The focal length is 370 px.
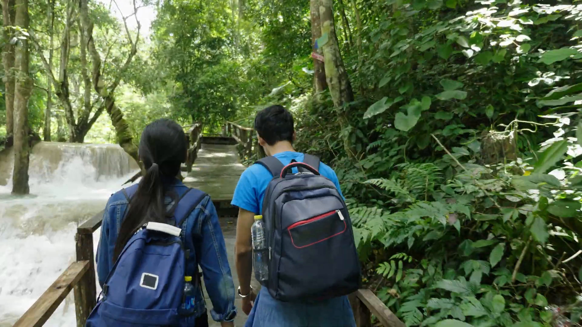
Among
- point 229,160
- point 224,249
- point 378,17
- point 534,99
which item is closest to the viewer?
point 224,249

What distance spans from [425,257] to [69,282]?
8.00 feet

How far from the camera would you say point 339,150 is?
17.5ft

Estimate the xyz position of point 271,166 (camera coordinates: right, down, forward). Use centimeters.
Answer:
(-8, 1, 155)

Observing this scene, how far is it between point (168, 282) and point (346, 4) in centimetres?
757

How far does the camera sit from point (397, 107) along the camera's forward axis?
410cm

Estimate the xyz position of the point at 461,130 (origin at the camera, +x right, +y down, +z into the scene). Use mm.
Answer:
(1533, -298, 3301)

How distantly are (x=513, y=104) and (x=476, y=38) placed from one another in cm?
87

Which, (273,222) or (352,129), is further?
(352,129)

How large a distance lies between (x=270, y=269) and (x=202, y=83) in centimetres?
1522

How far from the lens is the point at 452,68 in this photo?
13.3 feet

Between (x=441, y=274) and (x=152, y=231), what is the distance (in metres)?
2.01

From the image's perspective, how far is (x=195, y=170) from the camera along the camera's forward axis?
945 centimetres

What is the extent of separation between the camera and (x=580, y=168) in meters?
2.09

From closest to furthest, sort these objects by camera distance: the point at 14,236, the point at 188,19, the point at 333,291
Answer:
the point at 333,291
the point at 14,236
the point at 188,19

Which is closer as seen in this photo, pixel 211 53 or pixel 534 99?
pixel 534 99

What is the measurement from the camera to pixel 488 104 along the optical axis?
3.61m

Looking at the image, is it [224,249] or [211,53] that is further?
[211,53]

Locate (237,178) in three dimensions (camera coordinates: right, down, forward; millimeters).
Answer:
(-1207, 332, 8281)

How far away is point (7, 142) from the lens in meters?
12.4

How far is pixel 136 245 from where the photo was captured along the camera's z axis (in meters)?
1.30

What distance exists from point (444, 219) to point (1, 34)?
10500 mm

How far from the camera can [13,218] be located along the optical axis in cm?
831
